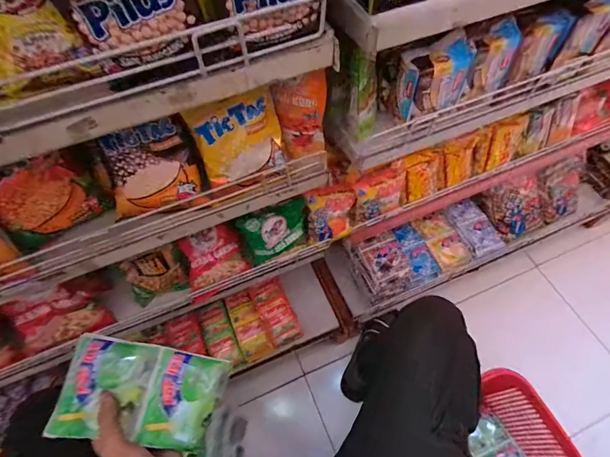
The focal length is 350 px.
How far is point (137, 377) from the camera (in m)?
0.370
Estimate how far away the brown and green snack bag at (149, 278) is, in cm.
63.6
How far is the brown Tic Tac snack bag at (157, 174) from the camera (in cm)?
43.7
